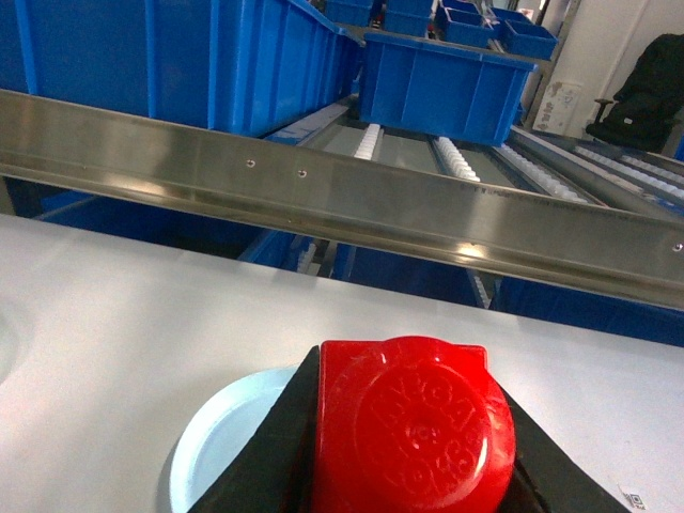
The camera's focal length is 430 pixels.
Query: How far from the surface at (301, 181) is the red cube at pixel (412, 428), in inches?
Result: 16.6
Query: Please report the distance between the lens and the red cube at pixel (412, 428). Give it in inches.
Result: 2.5
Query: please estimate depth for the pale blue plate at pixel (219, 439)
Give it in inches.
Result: 13.9
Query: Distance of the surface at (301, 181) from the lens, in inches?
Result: 18.3
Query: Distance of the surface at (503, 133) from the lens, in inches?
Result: 35.5
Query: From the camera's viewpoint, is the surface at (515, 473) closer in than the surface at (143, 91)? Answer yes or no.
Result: Yes
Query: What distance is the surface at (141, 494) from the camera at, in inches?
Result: 12.4
